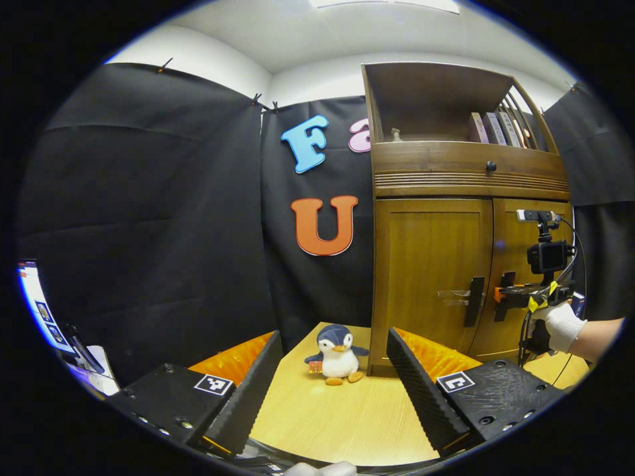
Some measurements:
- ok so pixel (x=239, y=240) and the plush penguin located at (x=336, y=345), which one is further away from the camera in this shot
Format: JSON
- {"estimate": "pixel (x=239, y=240)"}
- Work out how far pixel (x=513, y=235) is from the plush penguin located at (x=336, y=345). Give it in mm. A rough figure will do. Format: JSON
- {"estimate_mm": 522}
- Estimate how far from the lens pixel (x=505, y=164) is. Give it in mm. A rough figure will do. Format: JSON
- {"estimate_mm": 309}
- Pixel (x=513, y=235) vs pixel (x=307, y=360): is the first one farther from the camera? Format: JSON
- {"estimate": false}
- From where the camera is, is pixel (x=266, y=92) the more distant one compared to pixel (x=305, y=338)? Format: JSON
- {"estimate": true}
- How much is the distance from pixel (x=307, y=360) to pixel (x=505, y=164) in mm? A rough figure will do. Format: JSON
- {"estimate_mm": 760}
